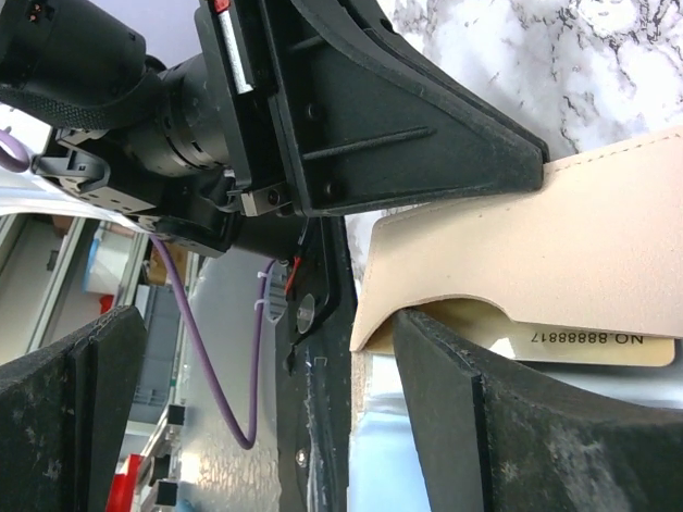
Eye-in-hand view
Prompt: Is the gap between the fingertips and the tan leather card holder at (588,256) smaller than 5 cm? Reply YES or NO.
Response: NO

